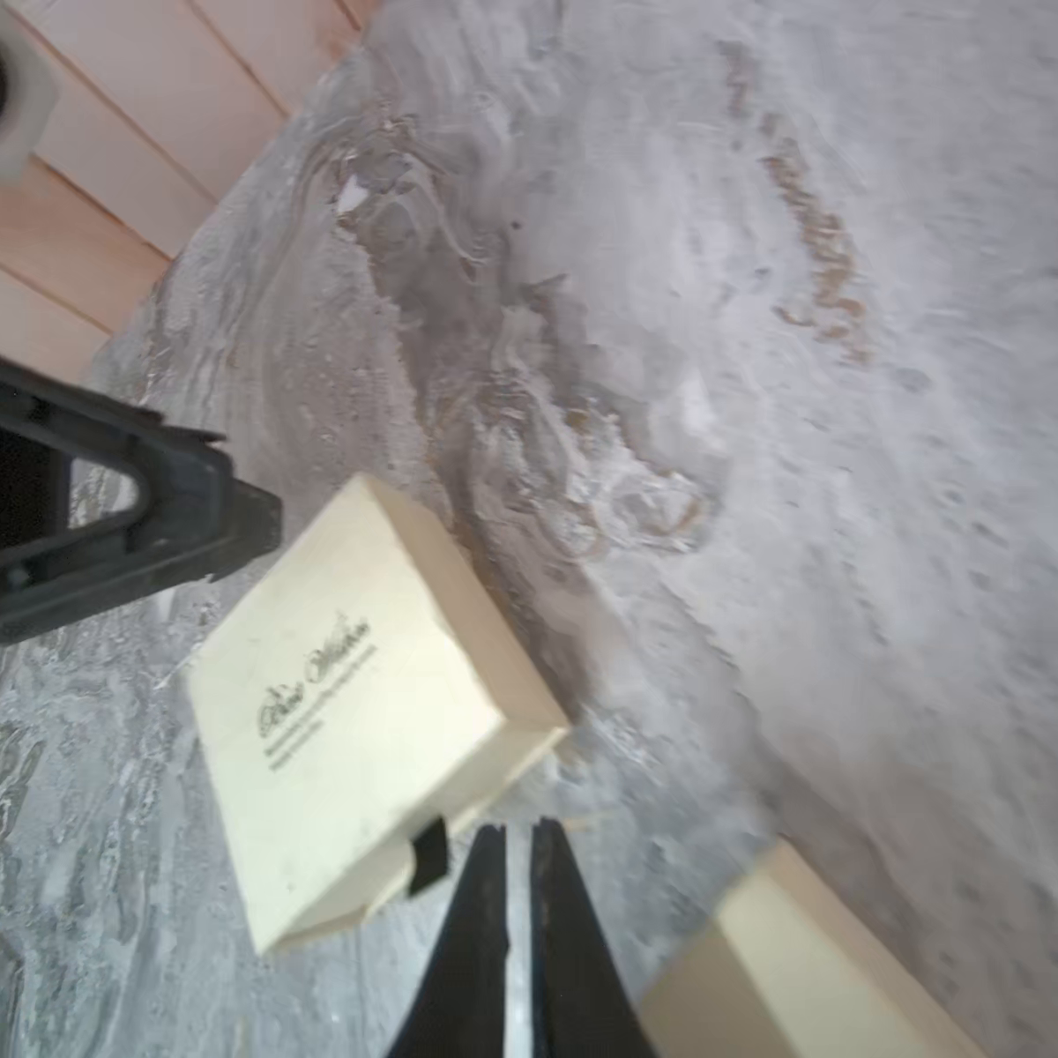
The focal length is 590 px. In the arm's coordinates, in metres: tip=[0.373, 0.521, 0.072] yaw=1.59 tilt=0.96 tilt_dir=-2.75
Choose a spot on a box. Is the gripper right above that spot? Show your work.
Box: pixel (377, 711)
Where the gripper would land: (625, 840)
Offset right in the picture ≈ -0.044 m
Offset up in the picture ≈ 0.025 m
Picture right, in the arm's axes = (cos(yaw), sin(yaw)) = (cos(1.59), sin(1.59)) = (-0.019, 1.000)
Picture up, in the arm's axes = (-sin(yaw), cos(yaw)) = (-1.000, -0.019)
Move = offset right * picture right + offset up * picture up = -0.044 * (-0.019, 1.000) + 0.025 * (-1.000, -0.019) = (-0.024, -0.044) m
New position = tip + move = (0.373, 0.521) + (-0.024, -0.044) = (0.349, 0.477) m
Distance to move = sqrt((-0.024)^2 + (-0.044)^2) = 0.050 m
Lined up (within 0.02 m)? 0.050 >= 0.02, so no
